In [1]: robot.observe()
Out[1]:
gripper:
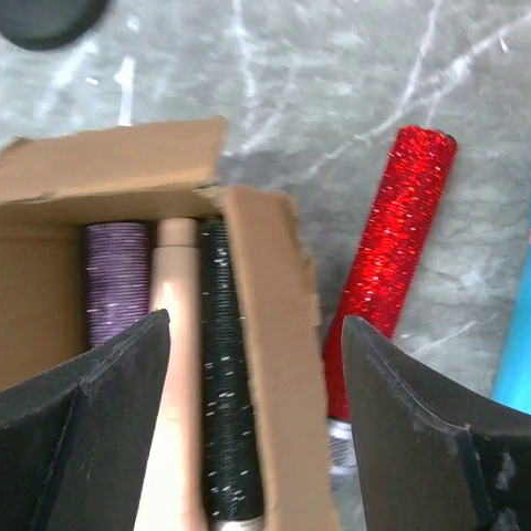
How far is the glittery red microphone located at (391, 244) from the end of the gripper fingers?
160 millimeters
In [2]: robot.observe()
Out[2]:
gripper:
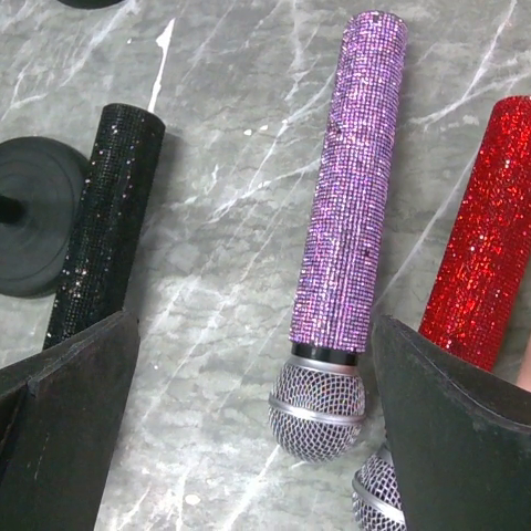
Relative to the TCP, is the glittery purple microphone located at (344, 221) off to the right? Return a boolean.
true
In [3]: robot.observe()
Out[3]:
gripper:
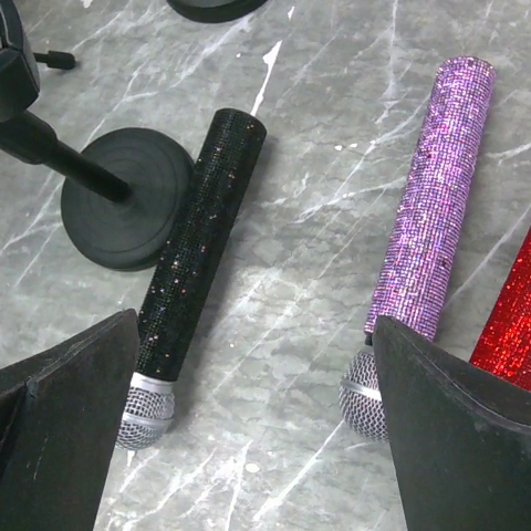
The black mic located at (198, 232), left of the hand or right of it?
left
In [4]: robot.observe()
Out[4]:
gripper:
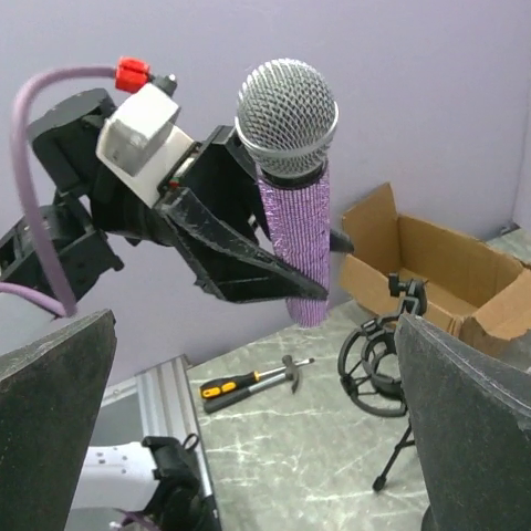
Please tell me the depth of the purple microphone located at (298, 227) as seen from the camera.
282 millimeters
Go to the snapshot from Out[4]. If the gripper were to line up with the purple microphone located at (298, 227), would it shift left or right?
right
